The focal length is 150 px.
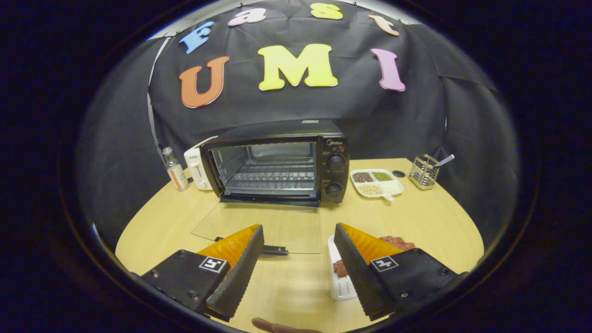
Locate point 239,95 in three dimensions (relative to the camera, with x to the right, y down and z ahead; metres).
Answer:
(-0.276, -0.379, 0.556)

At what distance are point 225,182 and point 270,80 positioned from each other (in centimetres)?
52.0

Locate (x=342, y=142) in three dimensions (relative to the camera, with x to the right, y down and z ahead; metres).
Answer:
(0.079, -0.056, 0.268)

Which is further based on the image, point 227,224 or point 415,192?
point 415,192

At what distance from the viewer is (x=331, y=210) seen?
0.350 meters

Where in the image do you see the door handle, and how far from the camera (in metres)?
(273, 249), 0.209 metres

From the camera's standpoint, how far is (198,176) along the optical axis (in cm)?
40.7

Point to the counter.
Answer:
[435,222]

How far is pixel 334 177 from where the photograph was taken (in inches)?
12.05

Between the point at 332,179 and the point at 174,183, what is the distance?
568 mm

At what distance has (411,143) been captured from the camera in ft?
2.130

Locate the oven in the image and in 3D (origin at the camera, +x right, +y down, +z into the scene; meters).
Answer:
(277, 166), at (-0.074, -0.008, 0.485)

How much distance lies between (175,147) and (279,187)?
739mm

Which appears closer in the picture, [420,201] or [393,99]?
[420,201]

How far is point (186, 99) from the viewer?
51.3cm

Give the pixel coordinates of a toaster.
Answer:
(196, 168)

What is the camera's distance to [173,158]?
1.316ft

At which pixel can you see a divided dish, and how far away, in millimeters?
(377, 182), 404 millimeters

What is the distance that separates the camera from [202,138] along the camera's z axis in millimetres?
622

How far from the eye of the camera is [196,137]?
0.614 meters

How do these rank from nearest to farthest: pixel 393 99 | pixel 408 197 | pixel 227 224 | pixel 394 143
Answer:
pixel 227 224, pixel 408 197, pixel 393 99, pixel 394 143

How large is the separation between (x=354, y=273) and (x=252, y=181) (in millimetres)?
380
